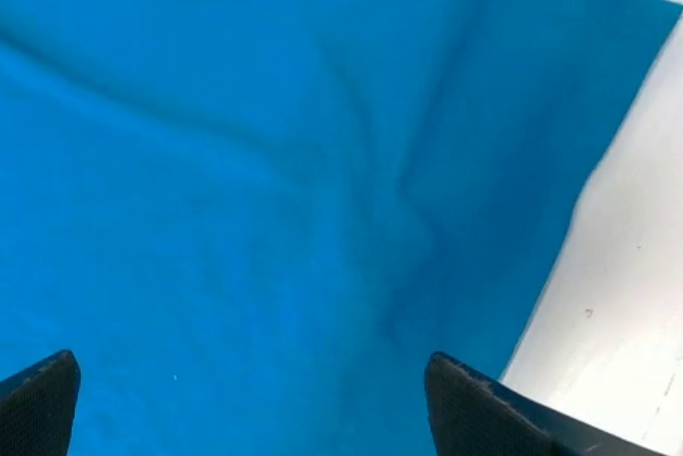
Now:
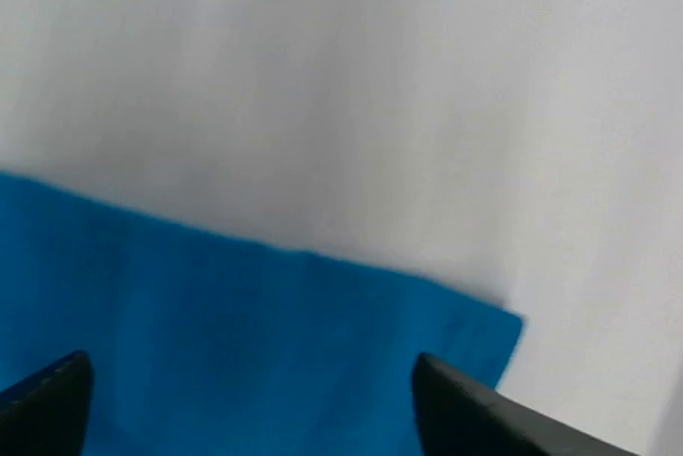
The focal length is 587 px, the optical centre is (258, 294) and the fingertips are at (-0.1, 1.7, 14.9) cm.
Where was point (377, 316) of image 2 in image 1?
[535, 14]
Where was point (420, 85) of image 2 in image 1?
out of view
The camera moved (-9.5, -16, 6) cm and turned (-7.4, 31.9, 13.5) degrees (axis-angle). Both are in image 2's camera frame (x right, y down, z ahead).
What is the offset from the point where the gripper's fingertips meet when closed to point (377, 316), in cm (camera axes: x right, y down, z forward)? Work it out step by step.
Match in image 1: (535, 14)
Lens distortion: small
Without the rotation = (535, 14) rotated by (7.4, -31.9, -13.5) degrees = (118, -83)
Shift in y = -83 − 316 = -399 px
Pixels from centre = -83 − 294 = -377 px
Depth = (focal length × move down − pixels from centre × move ahead) ÷ shift = (587 × (-16) − (-377) × 6) ÷ (-399) = (-9392 − (-2262)) ÷ (-399) = -7130 ÷ (-399) = 17.9 cm
Right of the camera = (x − centre x) × depth ÷ focal length = (377 − 258) × 17.9 ÷ 587 = 3.6 cm
Down from the camera = (y − centre y) × depth ÷ focal length = (316 − 294) × 17.9 ÷ 587 = 0.7 cm
Offset = (right, down, depth) − fingertips = (3.6, 0.7, 17.9) − (-0.1, 1.7, 14.9) = (3.7, -1.0, 3.0) cm
If I closed now, would that point be between the fingertips? no
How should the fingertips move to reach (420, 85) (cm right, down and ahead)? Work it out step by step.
Match in image 1: out of view, so can't triangulate
Depth by eye ≈ 16.9 cm
Right of the camera = (x − centre x) × depth ÷ focal length = (420 − 258) × 16.9 ÷ 587 = 4.7 cm
Down from the camera = (y − centre y) × depth ÷ focal length = (85 − 294) × 16.9 ÷ 587 = -6.0 cm
Offset = (right, down, depth) − fingertips = (4.7, -6.0, 16.9) − (-0.1, 1.7, 14.9) = (4.8, -7.7, 2.0) cm
If I closed now, would that point be between the fingertips? no
